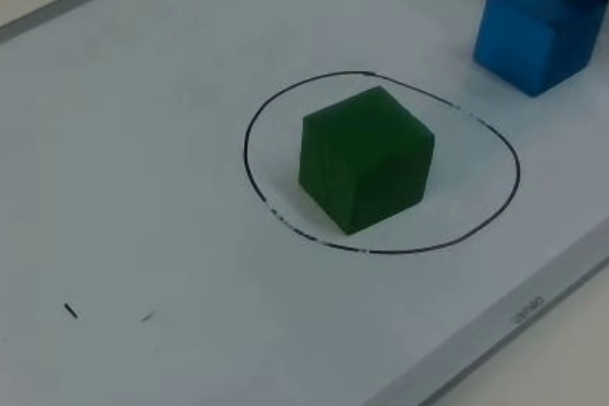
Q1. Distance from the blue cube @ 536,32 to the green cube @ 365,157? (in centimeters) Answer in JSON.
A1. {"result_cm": 16.9}

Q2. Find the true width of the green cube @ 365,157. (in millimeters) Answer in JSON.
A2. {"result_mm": 74}

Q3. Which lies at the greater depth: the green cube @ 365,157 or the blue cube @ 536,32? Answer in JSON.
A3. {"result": "blue cube"}

